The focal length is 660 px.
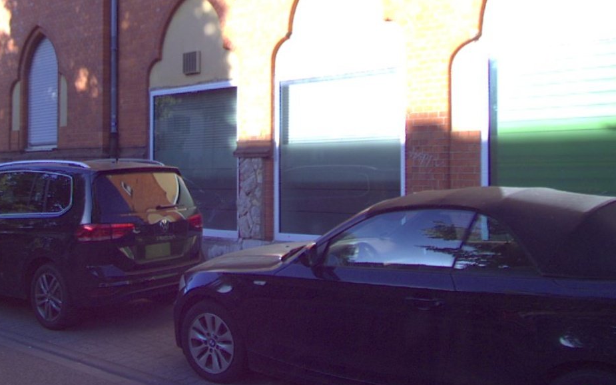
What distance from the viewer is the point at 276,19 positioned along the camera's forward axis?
362 inches

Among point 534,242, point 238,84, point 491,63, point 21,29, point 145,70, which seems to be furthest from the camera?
point 21,29

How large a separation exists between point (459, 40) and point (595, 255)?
4639 millimetres

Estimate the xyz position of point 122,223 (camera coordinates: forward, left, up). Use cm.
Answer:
(627, 179, -29)

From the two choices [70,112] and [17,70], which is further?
[17,70]

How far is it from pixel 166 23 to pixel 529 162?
6.13m

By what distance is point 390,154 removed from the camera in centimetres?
3224

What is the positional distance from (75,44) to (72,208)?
6478 mm

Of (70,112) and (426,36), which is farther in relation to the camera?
(70,112)

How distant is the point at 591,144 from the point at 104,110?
19717 mm

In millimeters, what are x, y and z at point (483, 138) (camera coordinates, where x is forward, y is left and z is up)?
(7625, -1922, 593)

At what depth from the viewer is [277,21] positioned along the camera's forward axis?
30.2ft

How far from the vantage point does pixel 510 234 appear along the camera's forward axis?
3.81m

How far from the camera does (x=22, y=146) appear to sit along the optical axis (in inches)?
507

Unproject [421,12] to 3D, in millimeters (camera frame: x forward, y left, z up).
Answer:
(7958, -1331, 2075)

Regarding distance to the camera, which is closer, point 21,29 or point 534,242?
point 534,242

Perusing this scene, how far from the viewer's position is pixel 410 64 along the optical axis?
318 inches

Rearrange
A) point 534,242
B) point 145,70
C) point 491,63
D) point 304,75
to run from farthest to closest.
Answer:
point 145,70
point 304,75
point 491,63
point 534,242

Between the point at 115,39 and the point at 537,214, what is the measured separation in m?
9.17

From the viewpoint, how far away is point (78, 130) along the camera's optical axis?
11.6 m

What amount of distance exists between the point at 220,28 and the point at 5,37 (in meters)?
5.87

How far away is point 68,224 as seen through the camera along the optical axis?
6.07 m

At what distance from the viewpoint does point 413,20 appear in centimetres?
800
